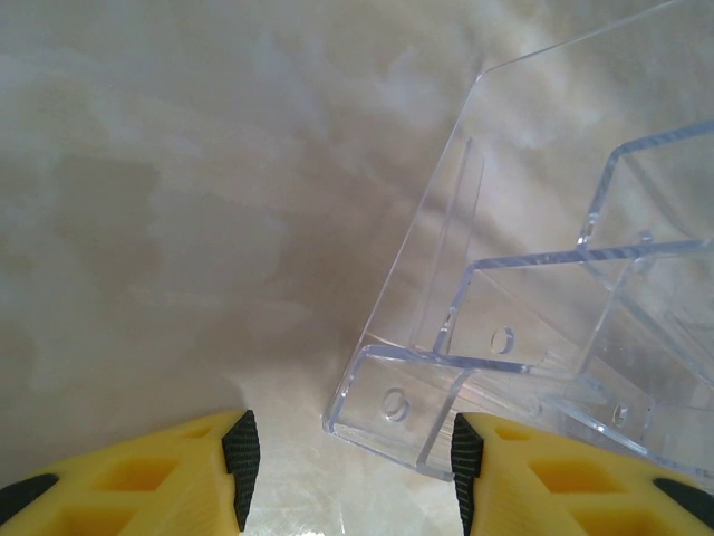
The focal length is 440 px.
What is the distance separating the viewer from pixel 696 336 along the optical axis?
21.2 centimetres

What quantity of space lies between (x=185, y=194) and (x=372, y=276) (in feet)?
0.150

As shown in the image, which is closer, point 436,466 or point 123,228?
point 123,228

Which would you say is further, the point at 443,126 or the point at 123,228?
the point at 443,126

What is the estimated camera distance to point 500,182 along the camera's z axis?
12.6cm

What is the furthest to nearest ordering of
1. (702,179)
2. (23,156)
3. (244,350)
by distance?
(702,179)
(244,350)
(23,156)

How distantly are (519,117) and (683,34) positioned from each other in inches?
4.19

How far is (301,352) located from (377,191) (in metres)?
0.041

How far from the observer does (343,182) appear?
0.099 meters

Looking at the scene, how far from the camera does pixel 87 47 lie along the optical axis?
0.232 ft

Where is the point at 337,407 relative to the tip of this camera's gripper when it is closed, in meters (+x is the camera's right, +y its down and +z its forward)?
(-0.004, -0.002, 0.010)

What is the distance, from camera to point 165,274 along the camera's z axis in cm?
8.1

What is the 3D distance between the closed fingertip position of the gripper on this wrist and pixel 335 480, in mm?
21

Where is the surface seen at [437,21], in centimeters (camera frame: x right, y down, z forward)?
(2.2, -6.2, 10.8)

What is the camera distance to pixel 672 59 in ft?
0.559

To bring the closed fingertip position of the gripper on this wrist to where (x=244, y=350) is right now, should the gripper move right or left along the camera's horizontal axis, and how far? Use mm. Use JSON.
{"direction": "left", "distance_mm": 22}

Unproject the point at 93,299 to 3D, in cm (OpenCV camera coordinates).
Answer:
(-4.4, 0.5, 7.5)

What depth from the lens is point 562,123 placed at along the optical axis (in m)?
0.138

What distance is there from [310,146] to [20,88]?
50 millimetres

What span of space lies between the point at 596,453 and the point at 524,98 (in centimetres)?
9.9

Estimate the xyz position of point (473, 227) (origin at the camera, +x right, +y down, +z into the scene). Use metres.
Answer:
(0.034, -0.012, 0.122)

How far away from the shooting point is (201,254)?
0.276ft

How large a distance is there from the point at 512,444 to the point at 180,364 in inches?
2.44

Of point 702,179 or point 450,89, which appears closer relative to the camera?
point 450,89

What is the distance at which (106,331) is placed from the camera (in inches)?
3.02

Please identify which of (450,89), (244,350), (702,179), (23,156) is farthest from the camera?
(702,179)

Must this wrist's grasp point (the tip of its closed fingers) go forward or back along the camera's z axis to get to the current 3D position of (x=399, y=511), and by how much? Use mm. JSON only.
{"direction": "forward", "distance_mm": 25}
